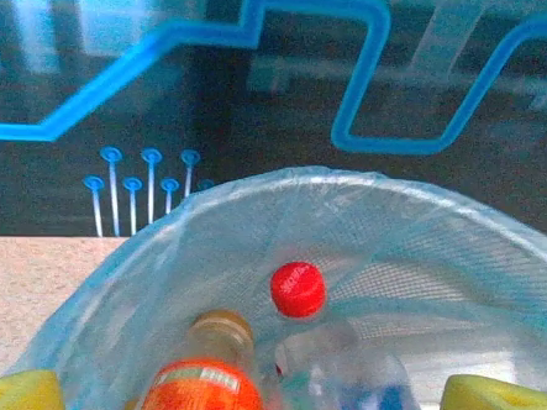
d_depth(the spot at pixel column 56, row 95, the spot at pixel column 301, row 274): 114 mm
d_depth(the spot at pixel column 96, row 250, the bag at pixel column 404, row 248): 249 mm
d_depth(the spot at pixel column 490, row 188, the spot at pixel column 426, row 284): 292 mm
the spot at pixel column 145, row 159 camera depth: 449 mm
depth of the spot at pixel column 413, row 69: 420 mm
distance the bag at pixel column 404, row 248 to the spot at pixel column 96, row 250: 362 mm
